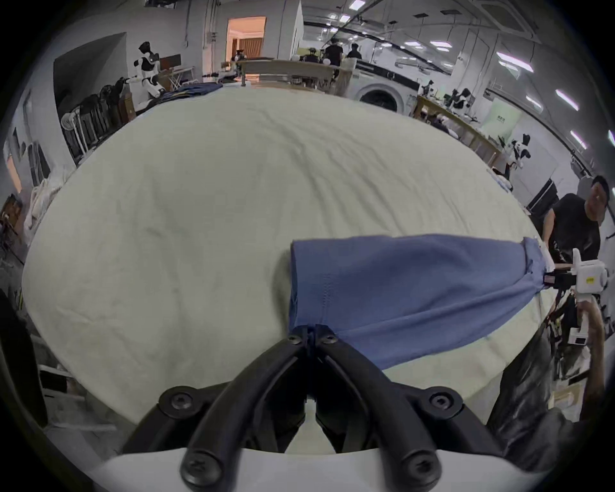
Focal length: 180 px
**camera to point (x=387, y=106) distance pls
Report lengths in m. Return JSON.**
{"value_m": 1.143}

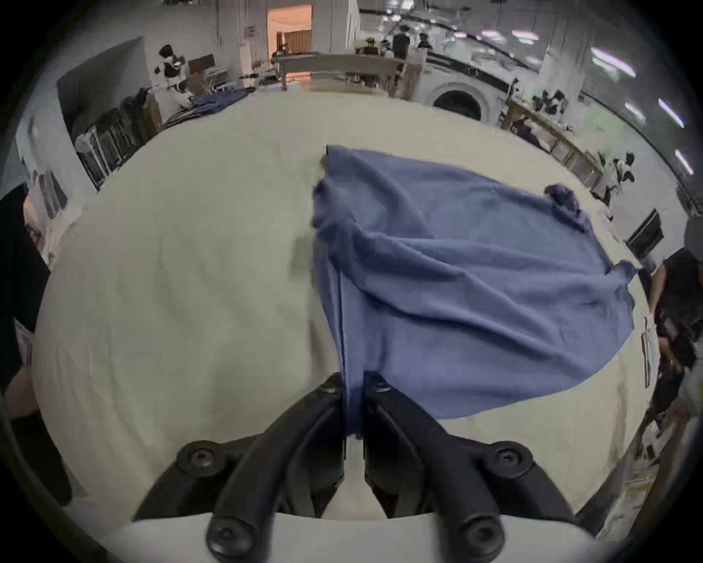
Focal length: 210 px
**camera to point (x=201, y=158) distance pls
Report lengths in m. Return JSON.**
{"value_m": 0.252}

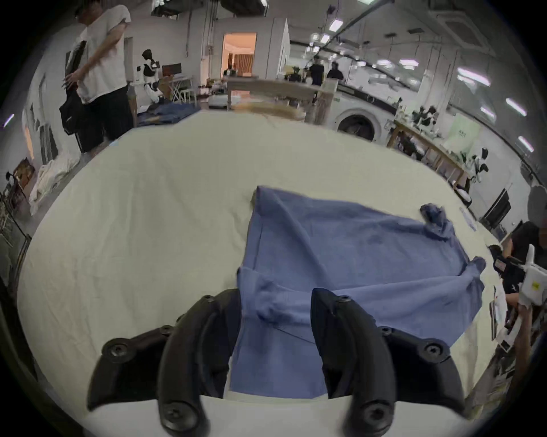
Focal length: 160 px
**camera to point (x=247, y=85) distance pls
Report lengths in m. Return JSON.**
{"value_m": 0.995}

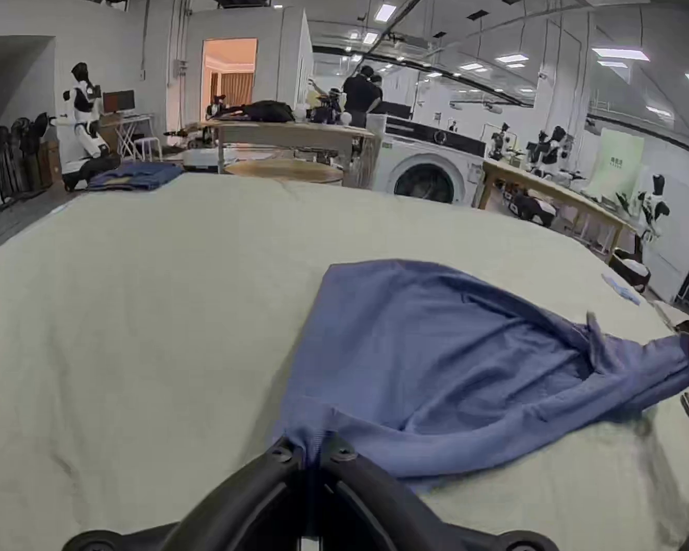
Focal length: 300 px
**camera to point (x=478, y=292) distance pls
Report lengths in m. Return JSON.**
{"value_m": 0.428}

